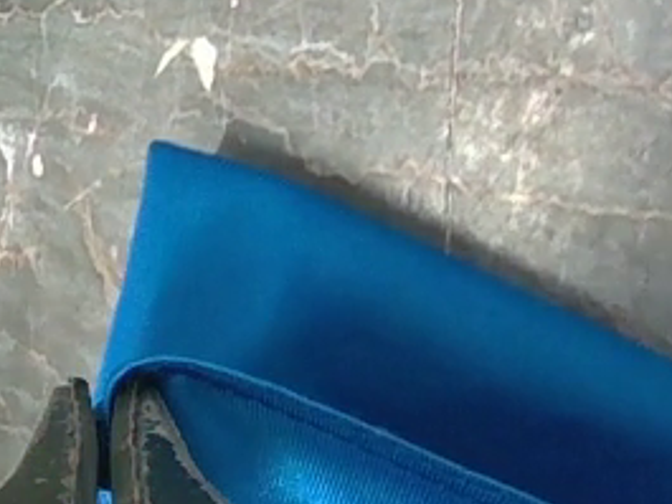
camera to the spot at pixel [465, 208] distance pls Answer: about 16.1 centimetres
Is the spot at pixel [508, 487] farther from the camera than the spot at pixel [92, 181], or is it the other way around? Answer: the spot at pixel [92, 181]
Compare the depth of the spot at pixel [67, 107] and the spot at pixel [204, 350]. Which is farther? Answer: the spot at pixel [67, 107]
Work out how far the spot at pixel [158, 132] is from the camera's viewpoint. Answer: about 18.4 centimetres
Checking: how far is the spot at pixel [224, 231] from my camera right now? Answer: about 16.8 centimetres
